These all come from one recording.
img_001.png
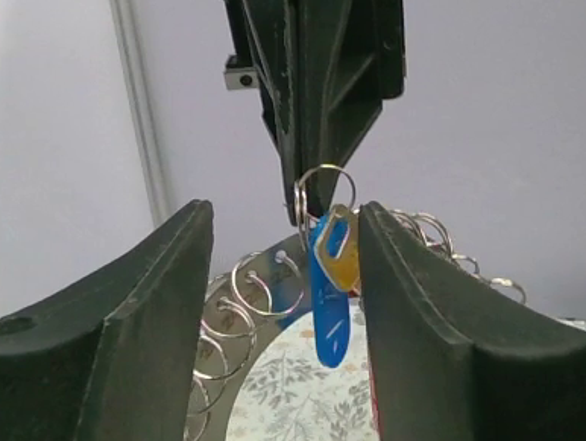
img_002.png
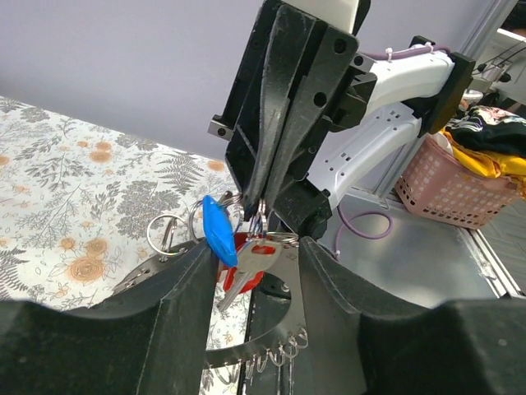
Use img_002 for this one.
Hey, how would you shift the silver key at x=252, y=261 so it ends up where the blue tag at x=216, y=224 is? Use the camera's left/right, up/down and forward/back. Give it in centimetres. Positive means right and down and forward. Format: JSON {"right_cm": -1.4, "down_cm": -2.2, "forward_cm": -3.2}
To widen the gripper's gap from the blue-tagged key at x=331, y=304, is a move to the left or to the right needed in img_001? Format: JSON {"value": "left"}
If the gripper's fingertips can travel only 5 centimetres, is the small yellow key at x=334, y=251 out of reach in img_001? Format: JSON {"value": false}
